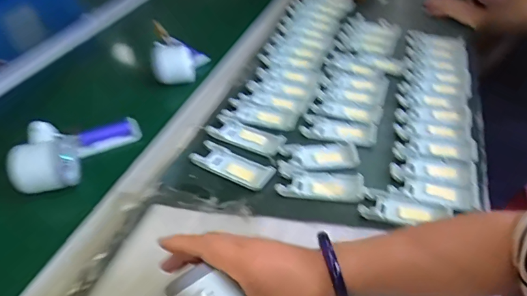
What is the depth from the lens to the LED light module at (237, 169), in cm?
53.4
